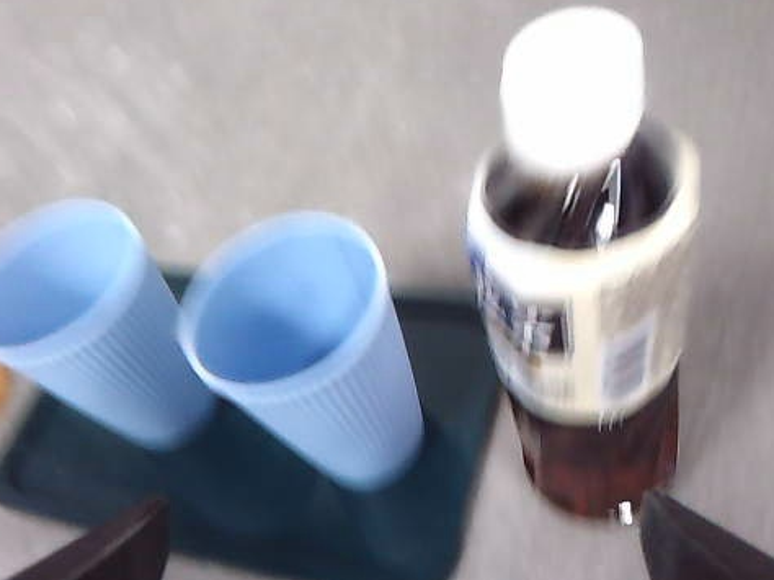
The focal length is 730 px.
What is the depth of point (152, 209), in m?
0.510
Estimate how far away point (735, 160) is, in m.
0.405
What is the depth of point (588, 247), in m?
0.181
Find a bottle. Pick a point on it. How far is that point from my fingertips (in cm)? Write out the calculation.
Where the fingertips would meet: pixel (410, 517), depth ≈ 12.3 cm
Bottle: pixel (582, 208), depth ≈ 17.9 cm
Ahead = object depth - fingertip depth = 17.9 - 12.3 = 5.6 cm
Right of the fingertips ≈ 4.2 cm
Down from the fingertips ≈ -6.2 cm
Straight-line distance = √(ahead² + right² + down²) = √(5.6² + 4.2² + (-6.2)²) = 9.4 cm
